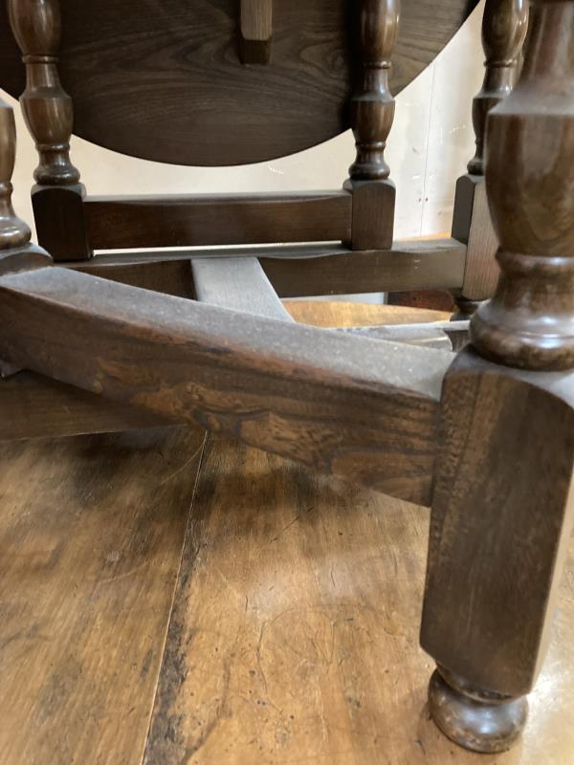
Q: Tell me how long the bulbous foot at [474, 713] is, end to end. Report lengths in centimetres.
A: 4.7 centimeters
